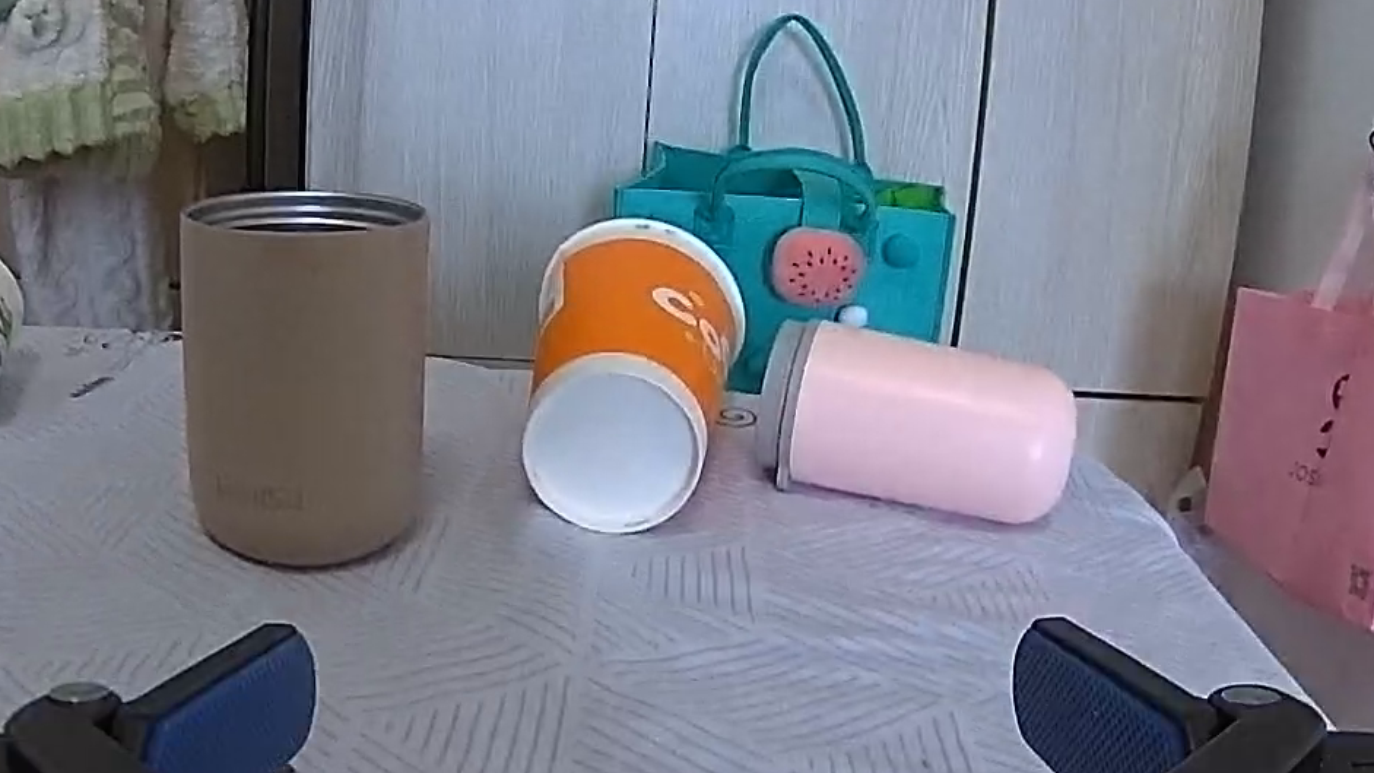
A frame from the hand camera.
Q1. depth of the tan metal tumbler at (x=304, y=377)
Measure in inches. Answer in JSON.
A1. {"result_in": 11.4}

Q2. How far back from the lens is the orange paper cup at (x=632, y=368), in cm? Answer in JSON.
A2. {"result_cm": 34.4}

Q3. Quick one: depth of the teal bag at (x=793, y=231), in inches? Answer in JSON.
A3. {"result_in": 35.4}

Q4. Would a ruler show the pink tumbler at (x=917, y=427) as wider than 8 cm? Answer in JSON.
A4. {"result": false}

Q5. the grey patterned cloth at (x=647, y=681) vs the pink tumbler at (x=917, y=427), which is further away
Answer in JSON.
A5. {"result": "pink tumbler"}

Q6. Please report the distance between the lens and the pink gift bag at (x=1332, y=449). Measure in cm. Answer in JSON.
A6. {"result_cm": 83.3}

